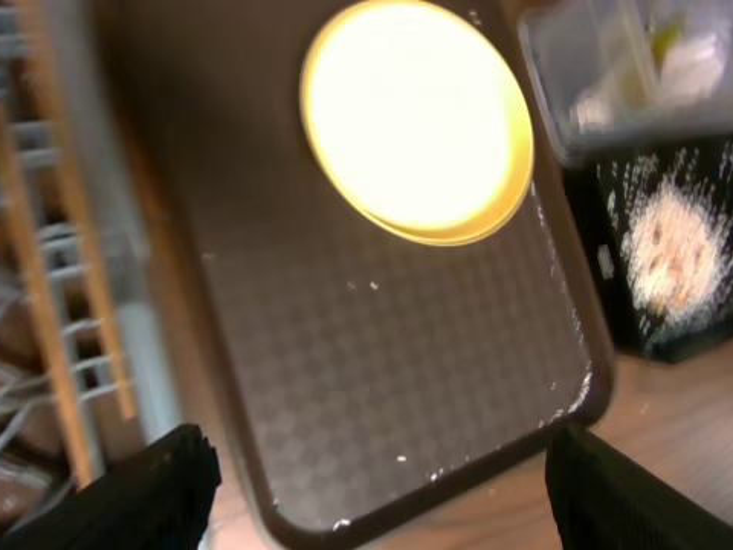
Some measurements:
Is point (434, 425) or is point (643, 284) the farther one from the camera? Tell me briefly.
Answer: That would be point (643, 284).
Is point (370, 309) or is point (574, 323) the farther one from the camera? Tell me briefly.
Answer: That would be point (574, 323).
Is point (706, 452) or is point (451, 526) the farther one from the camera? Tell me briefly.
Answer: That would be point (706, 452).
How far is it from point (451, 526) over to point (643, 284), in cm? Round it. Tell me briefly.
Answer: roughly 27 centimeters
Less than 17 centimeters from the camera: is that where point (335, 368) is? Return a boolean.
Answer: false
